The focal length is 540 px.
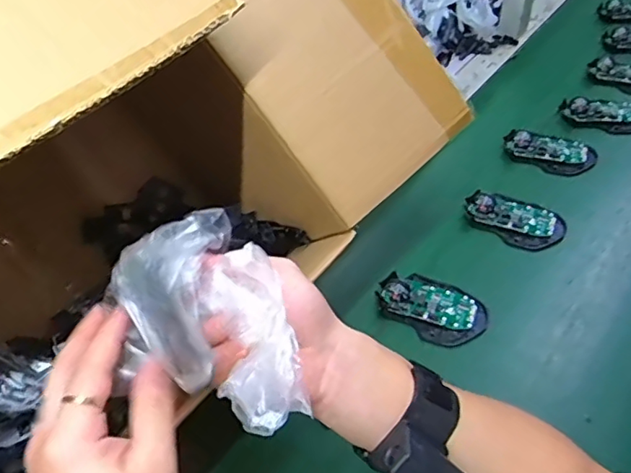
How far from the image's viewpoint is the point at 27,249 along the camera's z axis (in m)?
0.546

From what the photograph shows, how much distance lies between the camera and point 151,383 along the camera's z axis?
313mm

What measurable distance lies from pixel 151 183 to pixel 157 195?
1.5cm

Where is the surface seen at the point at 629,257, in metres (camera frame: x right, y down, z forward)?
(0.348, 0.024, 0.603)

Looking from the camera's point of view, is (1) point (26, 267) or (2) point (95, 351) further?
(1) point (26, 267)

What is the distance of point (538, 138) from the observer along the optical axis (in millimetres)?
733

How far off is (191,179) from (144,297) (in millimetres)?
339

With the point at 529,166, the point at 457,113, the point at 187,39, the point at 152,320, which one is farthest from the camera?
the point at 529,166

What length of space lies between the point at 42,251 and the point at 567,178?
62.0 centimetres

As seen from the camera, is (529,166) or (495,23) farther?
(495,23)

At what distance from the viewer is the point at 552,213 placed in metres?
0.650

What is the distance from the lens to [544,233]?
63.2 centimetres

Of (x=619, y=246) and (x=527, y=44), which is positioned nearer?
(x=619, y=246)

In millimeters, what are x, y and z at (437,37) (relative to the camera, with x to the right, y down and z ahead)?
(201, -326, 893)

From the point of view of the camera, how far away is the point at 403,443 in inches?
12.42

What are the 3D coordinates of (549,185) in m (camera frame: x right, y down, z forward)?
(0.295, -0.064, 0.685)

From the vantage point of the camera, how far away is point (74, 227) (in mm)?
568

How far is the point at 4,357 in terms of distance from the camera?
0.445 metres

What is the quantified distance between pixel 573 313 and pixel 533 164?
9.24 inches

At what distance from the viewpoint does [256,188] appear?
54.4 centimetres

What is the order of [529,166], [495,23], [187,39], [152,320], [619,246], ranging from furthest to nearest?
1. [495,23]
2. [529,166]
3. [619,246]
4. [187,39]
5. [152,320]

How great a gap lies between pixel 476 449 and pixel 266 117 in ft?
0.983

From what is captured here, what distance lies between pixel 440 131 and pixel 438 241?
203 millimetres
